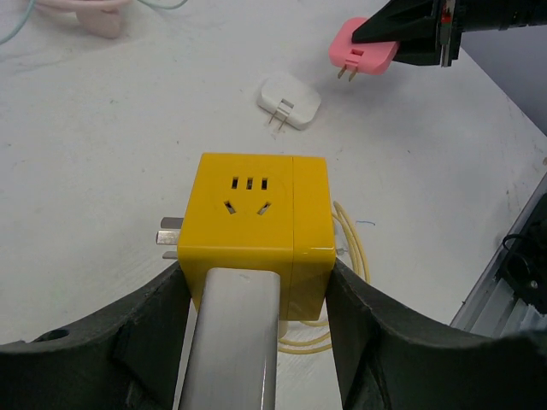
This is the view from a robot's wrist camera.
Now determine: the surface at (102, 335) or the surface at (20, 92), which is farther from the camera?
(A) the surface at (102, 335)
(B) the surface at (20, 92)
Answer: (B)
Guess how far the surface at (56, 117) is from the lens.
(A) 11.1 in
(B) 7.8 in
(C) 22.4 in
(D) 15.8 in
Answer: (A)
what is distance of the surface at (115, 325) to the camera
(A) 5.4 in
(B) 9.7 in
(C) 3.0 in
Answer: (C)
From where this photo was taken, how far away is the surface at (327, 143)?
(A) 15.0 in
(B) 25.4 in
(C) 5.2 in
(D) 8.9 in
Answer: (A)
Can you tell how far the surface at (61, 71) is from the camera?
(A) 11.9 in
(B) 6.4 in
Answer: (A)
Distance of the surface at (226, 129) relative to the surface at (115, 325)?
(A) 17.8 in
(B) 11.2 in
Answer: (B)
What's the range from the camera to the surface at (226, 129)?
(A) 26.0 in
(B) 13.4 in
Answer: (B)
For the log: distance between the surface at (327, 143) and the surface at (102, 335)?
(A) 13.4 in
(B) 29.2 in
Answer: (A)
